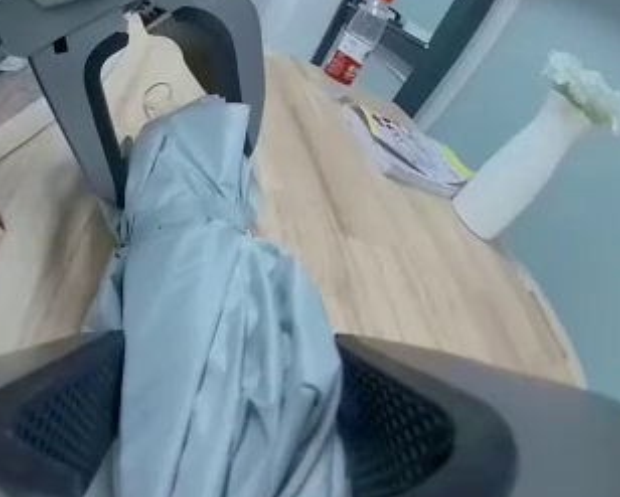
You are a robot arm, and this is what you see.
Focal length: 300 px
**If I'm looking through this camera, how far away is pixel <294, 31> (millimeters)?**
Around 1575 millimeters.

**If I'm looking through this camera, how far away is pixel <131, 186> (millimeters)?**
Around 126 millimeters.

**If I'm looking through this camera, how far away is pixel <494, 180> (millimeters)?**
Around 462 millimeters.

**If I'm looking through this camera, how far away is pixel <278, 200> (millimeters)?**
Around 283 millimeters.

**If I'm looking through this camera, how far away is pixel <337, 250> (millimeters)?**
Around 282 millimeters.

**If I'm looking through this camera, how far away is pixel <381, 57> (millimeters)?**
Around 1344 millimeters.

